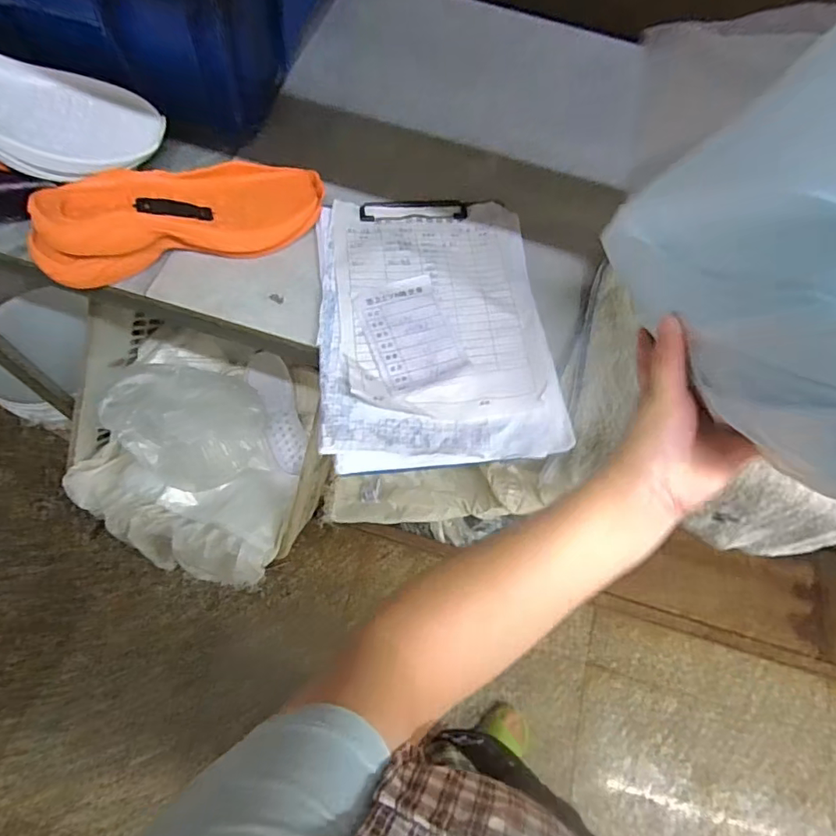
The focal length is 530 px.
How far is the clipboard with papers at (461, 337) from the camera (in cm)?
50.9
